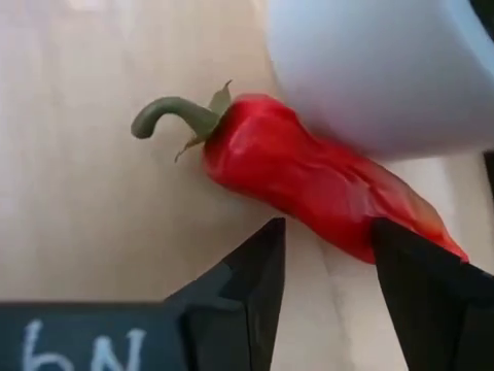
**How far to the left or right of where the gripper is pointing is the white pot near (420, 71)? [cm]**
right: 2.2

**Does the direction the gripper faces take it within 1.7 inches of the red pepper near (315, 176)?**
Yep

